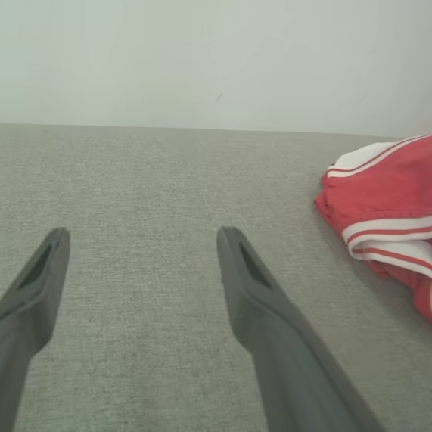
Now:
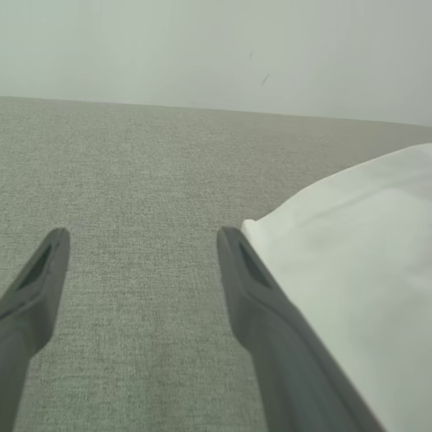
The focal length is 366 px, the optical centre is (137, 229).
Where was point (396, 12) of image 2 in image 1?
[331, 33]
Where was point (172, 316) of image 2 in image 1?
[117, 317]
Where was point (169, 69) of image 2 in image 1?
[126, 91]
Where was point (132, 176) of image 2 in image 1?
[84, 193]
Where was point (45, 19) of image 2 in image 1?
[4, 48]
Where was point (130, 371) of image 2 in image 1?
[77, 367]
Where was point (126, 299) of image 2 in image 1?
[75, 304]
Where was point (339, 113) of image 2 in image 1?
[288, 127]
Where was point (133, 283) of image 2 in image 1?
[82, 289]
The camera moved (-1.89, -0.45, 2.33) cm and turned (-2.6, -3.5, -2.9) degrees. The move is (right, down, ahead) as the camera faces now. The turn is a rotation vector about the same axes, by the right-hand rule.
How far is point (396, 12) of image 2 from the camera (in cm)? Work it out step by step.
In image 1: (331, 33)
Lens distortion: too large to triangulate
Depth ≈ 53.5 cm
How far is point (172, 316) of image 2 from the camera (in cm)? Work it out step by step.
In image 1: (117, 317)
Lens distortion: small
Without the rotation = (117, 317) rotated by (2.6, 3.5, 2.9) degrees = (136, 299)
Shift in x = 136 - 172 = -36 px
Pixels from centre = 136 - 137 = -1 px
Depth = (focal length · move right - pixels from centre · move ahead) / shift = (366 · (-1.89) - (-1) · 2.33) / (-36) = (-691.74 - (-2.33)) / (-36) = -689.41 / (-36) = 19.2 cm
